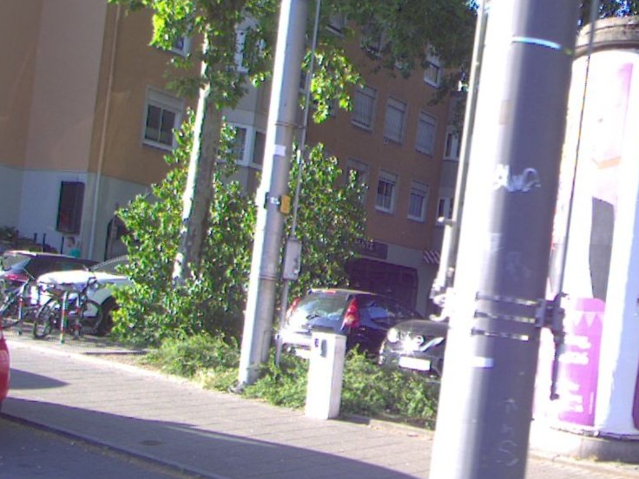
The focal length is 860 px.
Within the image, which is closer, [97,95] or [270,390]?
[270,390]

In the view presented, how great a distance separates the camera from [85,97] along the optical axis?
25604 mm

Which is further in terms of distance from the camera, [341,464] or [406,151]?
[406,151]

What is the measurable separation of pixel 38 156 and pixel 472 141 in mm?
24528

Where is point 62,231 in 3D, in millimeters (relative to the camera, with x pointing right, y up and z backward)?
(-6801, 124, -25241)

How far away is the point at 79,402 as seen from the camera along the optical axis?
31.0 feet

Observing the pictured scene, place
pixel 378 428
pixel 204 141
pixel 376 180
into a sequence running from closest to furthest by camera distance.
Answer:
pixel 378 428
pixel 204 141
pixel 376 180

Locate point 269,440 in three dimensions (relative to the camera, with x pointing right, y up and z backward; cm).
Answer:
(-44, -178, -797)

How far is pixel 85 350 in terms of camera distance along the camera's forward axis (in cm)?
1363

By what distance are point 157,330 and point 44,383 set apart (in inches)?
168

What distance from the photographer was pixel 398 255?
35508 mm

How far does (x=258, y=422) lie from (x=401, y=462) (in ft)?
6.32

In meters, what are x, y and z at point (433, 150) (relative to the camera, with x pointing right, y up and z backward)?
(4.95, 3.64, -36.89)

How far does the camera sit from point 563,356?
3.57m

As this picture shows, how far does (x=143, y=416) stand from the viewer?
8773mm

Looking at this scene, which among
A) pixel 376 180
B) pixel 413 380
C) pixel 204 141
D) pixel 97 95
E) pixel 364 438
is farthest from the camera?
pixel 376 180

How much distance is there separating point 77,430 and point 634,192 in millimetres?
5421

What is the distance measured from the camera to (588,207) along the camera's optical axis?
7902 mm

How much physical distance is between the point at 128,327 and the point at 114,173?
10920 mm

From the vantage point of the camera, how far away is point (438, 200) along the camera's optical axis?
122ft

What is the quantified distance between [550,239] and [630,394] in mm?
4596

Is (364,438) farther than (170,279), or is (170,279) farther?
(170,279)

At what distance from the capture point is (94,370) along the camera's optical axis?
11965 mm
